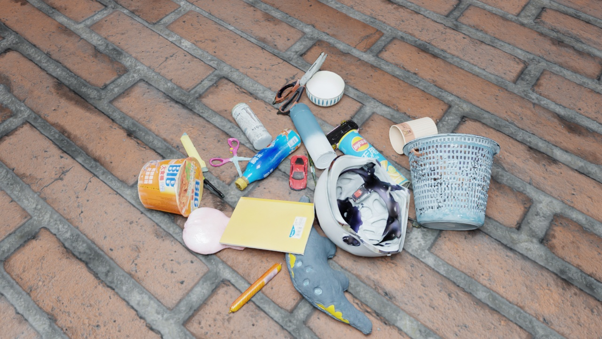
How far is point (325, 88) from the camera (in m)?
1.265
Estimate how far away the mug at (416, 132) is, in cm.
119.1
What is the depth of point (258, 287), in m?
0.980
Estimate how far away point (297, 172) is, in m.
1.144
